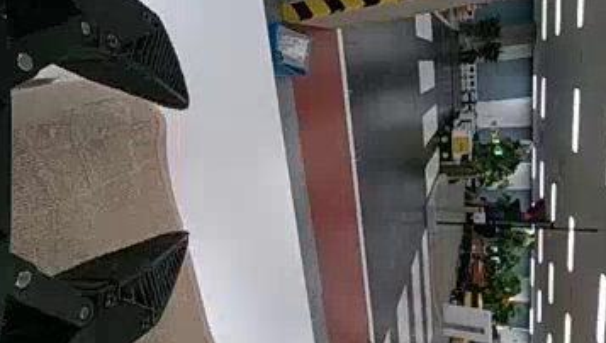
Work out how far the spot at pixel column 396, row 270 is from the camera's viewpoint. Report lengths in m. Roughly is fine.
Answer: 4.52 metres
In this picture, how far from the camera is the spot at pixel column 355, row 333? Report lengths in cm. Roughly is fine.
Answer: 314 centimetres
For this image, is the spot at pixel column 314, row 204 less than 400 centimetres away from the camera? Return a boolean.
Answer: true
